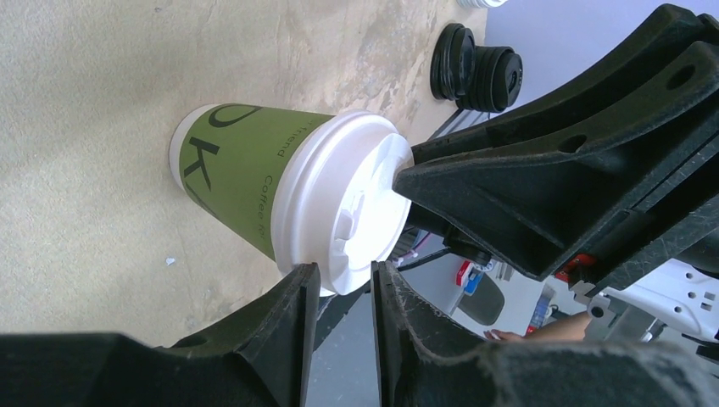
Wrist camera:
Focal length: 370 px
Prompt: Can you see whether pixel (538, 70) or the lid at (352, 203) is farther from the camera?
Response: pixel (538, 70)

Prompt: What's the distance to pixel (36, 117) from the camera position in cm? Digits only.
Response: 15.0

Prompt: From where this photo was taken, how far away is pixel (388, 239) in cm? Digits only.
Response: 18.7

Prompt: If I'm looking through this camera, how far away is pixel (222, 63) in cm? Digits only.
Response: 21.1

